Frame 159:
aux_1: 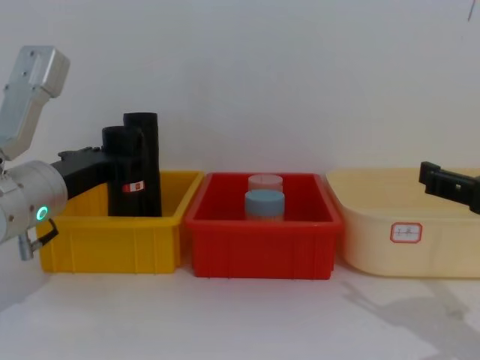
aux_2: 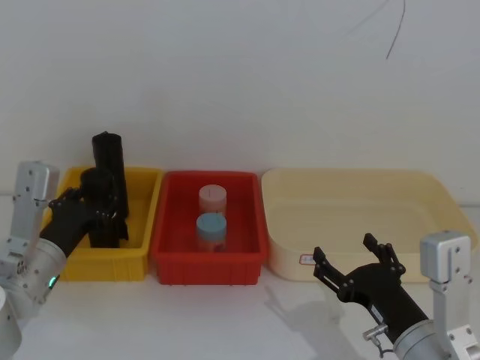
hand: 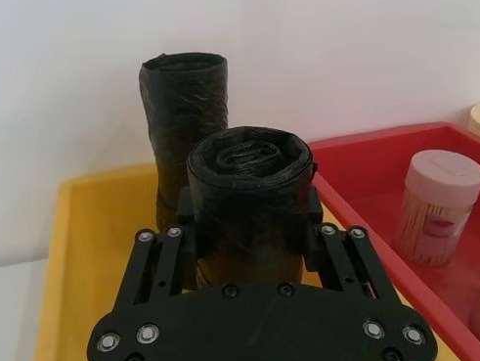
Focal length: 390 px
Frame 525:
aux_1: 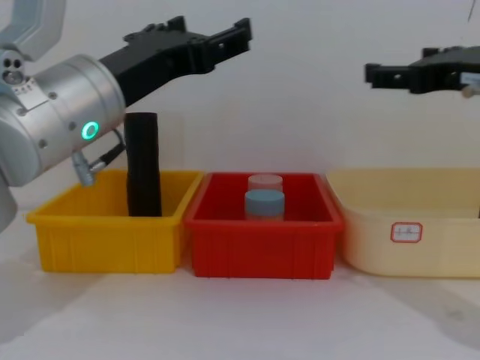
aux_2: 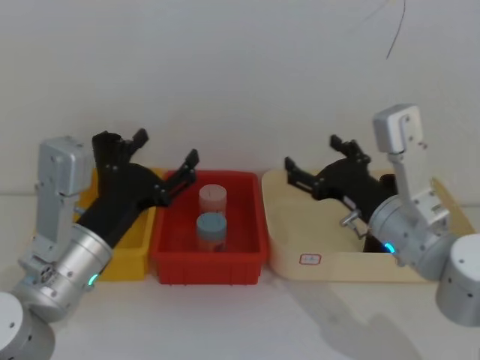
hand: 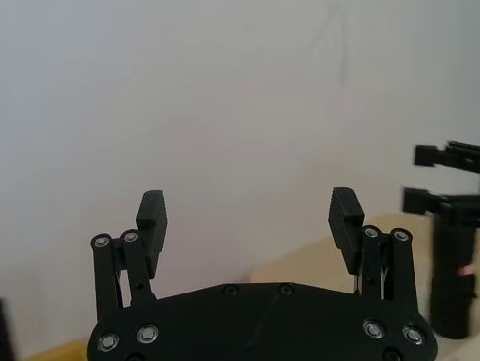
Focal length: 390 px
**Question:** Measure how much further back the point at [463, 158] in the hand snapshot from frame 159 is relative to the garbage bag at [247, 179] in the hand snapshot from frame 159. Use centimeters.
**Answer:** 15.4 cm

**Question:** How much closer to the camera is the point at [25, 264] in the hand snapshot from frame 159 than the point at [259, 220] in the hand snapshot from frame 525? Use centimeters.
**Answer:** 19.3 cm

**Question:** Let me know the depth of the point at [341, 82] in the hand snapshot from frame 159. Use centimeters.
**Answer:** 33.2 cm

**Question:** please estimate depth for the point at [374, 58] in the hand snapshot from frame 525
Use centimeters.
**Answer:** 61.5 cm

